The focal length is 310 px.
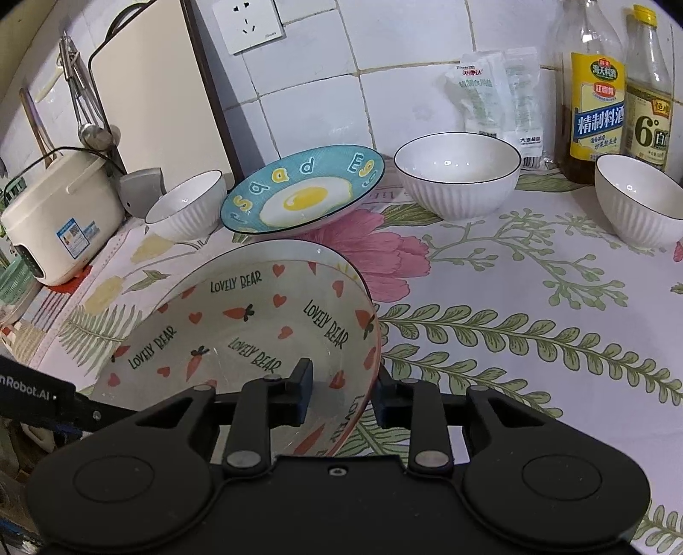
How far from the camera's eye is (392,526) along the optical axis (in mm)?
41

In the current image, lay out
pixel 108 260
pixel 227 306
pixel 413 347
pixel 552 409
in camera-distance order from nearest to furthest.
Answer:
1. pixel 552 409
2. pixel 413 347
3. pixel 227 306
4. pixel 108 260

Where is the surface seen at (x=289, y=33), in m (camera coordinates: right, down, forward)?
(-0.061, -0.336, 0.300)

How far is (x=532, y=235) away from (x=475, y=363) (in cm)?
14.4

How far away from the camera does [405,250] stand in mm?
268

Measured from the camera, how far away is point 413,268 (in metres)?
0.251

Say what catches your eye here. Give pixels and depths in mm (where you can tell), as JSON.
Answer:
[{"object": "blue fried-egg plate", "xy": [299, 192], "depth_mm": 379}, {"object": "cream rice cooker", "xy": [59, 214]}, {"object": "cutting board", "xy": [158, 98], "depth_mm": 370}, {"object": "plastic bag", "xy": [495, 86], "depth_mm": 261}]

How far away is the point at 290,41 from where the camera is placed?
31.0cm

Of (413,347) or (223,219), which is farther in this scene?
(223,219)

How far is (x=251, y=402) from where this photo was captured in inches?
3.21

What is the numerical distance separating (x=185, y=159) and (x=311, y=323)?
406mm

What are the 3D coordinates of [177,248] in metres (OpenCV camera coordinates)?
(-0.216, -0.065, 0.391)

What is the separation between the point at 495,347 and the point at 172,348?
22.0 centimetres

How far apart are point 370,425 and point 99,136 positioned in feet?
2.091

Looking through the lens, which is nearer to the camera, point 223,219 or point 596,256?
point 596,256

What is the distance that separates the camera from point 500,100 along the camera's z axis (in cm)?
26.7

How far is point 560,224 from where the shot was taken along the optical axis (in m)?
0.242

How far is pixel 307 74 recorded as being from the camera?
344mm
